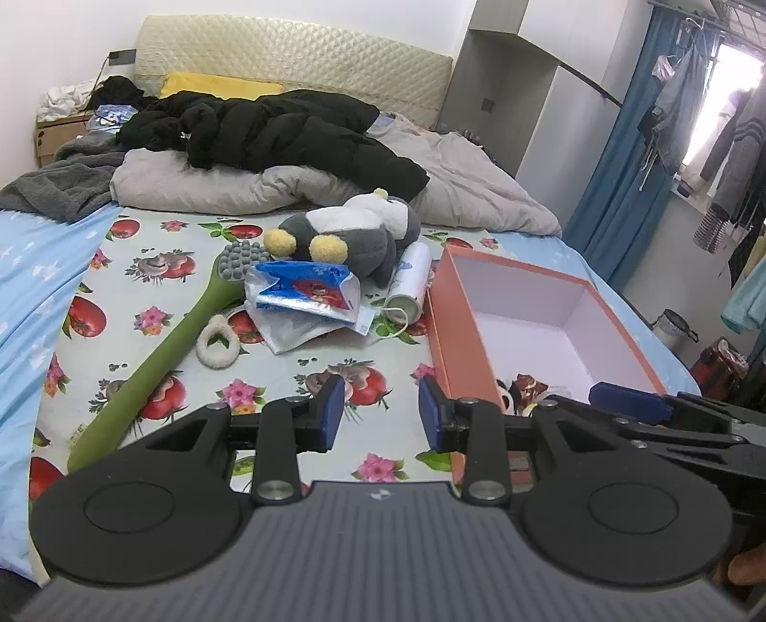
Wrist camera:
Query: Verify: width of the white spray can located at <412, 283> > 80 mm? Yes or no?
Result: no
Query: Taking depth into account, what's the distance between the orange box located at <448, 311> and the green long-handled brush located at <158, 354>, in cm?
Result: Looks like 38.2 cm.
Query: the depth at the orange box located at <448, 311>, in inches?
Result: The depth is 19.4 in.
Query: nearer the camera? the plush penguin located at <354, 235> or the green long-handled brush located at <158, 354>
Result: The closer one is the green long-handled brush.
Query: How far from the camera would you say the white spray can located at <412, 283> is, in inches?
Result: Roughly 22.3 in from the viewpoint.
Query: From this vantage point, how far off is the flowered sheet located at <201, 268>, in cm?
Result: Around 53.9 cm.
